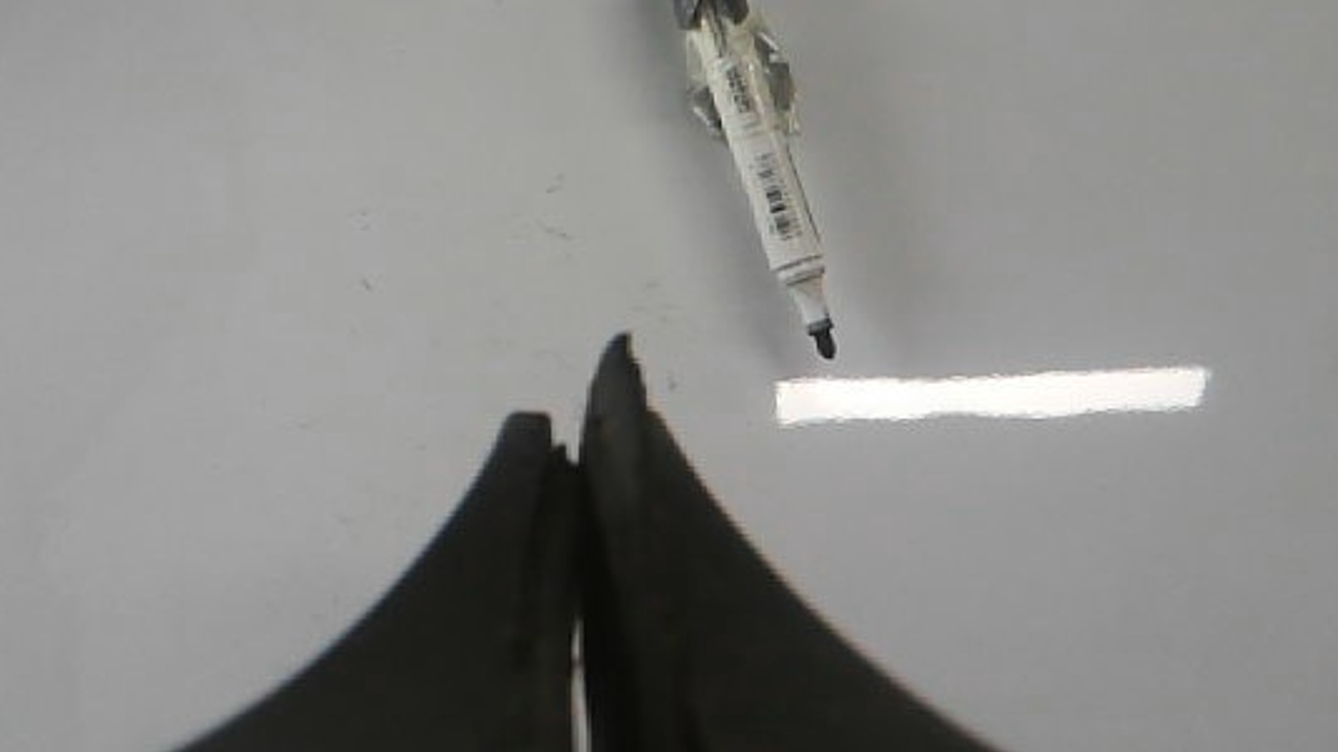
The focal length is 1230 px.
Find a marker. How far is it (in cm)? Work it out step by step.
Pixel: (740, 78)
Endpoints: (709, 132), (792, 111)
Size in pixels = √((792 - 709)² + (132 - 111)²) = 86 px
True size ≈ 2.4 cm
Distance = focal length · true size / size in pixels = 1230 · 2.4 / 86 = 34.3 cm
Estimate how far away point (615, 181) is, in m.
0.355
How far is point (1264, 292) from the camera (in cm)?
33.3
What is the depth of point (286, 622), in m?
0.337
